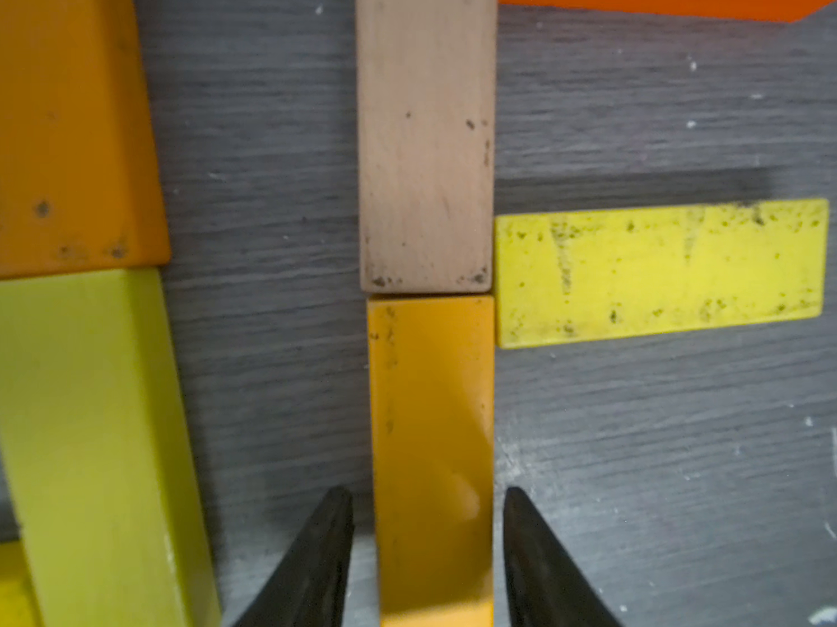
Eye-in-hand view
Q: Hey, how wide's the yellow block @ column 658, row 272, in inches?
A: I'd say 1.1 inches.
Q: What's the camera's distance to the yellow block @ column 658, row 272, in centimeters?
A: Looks like 9.1 centimeters.
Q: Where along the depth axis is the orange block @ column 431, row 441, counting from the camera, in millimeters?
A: It's 84 millimeters away.
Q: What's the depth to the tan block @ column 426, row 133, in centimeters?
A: About 7.9 centimeters.
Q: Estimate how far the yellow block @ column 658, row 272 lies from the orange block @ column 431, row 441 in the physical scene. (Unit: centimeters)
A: Straight line: 6.6 centimeters.
